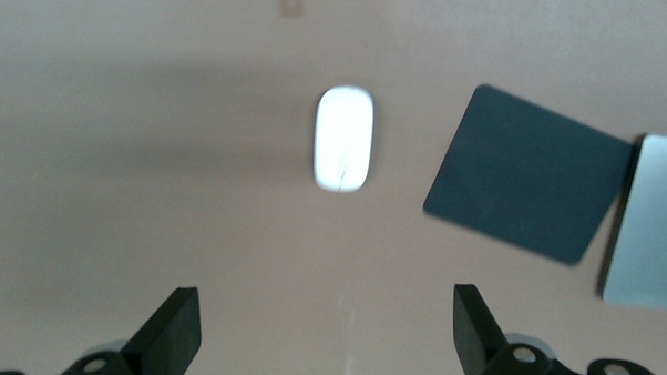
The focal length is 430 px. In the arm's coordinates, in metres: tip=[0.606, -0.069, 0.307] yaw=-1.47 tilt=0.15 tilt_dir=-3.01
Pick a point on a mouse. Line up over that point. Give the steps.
Mouse: at (346, 109)
Going straight down, the gripper lands at: (344, 121)
Error right in the picture ≈ 0.002 m
Error up in the picture ≈ 0.013 m
Picture right, in the arm's axes = (cos(yaw), sin(yaw)) = (cos(-1.47), sin(-1.47)) = (0.101, -0.995)
Picture up, in the arm's axes = (-sin(yaw), cos(yaw)) = (0.995, 0.101)
Move = error right * picture right + error up * picture up = 0.002 * (0.101, -0.995) + 0.013 * (0.995, 0.101) = (0.013, -0.001) m
New position = tip + move = (0.606, -0.069) + (0.013, -0.001) = (0.619, -0.070) m
Length of the move = sqrt(0.013^2 + (-0.001)^2) = 0.013 m
Lined up to begin with (within 0.02 m)? 0.013 < 0.02, so yes
